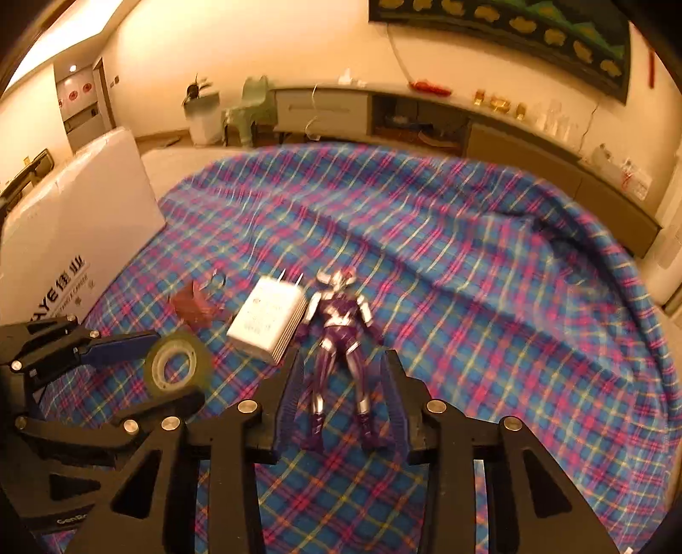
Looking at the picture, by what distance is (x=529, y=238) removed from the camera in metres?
0.170

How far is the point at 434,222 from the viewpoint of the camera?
0.221m

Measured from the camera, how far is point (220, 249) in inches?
7.92

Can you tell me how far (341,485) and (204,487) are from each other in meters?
0.071

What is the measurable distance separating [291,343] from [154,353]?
0.091 meters

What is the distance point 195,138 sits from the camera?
173.6 cm

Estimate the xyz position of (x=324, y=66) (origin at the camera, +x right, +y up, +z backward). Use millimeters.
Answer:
(-107, 1411, -1211)

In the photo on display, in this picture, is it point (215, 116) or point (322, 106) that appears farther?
point (215, 116)

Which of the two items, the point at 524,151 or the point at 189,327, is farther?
the point at 524,151

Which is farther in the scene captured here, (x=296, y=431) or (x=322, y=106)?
(x=322, y=106)

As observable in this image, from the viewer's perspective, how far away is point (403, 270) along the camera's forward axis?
17.6 cm

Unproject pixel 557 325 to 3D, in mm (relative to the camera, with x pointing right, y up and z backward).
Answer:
(151, -25, -136)

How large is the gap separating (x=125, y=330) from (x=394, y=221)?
0.240 meters

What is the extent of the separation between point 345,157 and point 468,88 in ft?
4.460

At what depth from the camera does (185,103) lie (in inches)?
56.54

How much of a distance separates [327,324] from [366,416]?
5.2 cm

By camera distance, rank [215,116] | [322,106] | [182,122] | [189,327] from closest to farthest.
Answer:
[189,327] < [322,106] < [215,116] < [182,122]

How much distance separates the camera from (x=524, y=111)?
871mm

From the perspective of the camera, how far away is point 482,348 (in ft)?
0.464

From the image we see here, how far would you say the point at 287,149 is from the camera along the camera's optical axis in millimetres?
258

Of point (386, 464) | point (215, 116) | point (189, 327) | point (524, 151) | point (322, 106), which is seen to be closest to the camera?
point (386, 464)

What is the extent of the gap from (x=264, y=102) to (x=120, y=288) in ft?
6.201

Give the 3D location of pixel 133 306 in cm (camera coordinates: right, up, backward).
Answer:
(-15.8, -1.3, -15.4)
